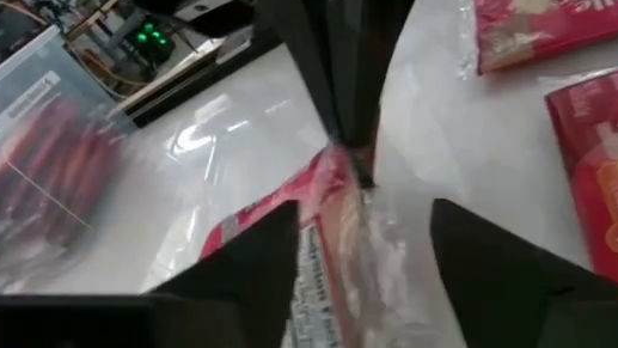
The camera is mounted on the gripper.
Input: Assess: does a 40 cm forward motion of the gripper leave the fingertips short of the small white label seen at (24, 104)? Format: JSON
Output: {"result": false}
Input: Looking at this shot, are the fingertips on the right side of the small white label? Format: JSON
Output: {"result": true}
